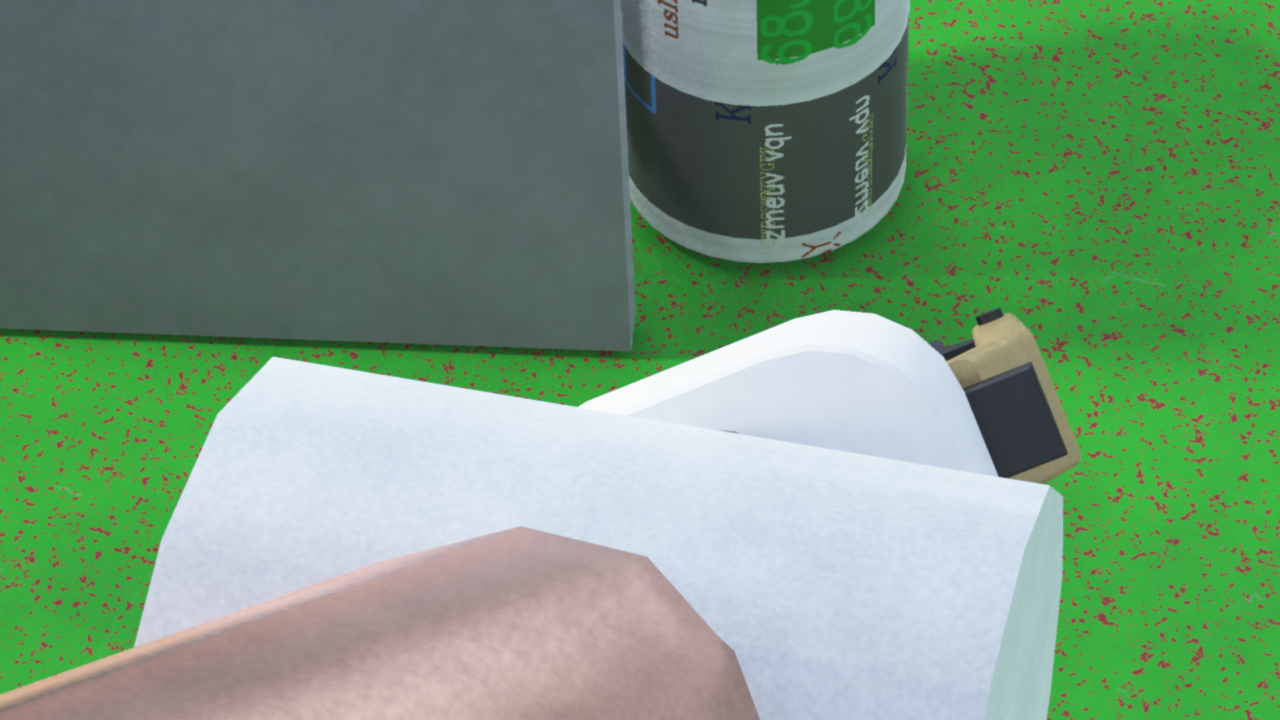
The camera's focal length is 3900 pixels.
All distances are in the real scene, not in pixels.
Q1. How much distance lies between the spot at column 1045, row 703 and the spot at column 638, row 135, point to point?
A1. 590 mm

Q2. please estimate depth for the spot at column 410, row 116
A2. 943 mm

Q3. Let me know the depth of the spot at column 222, row 166.
A3. 961 mm

Q4. Find how much deeper the spot at column 1073, row 66 is than the spot at column 1045, row 703 in this image.
A4. 645 mm

Q5. What depth would a depth sensor at the camera report for the spot at column 22, row 291?
A5. 998 mm

Q6. How far is the spot at column 1175, row 475 away from the spot at column 410, row 116?
A6. 208 mm

Q7. I'd like the distance from the camera to the spot at column 638, row 135.
A7. 1005 mm

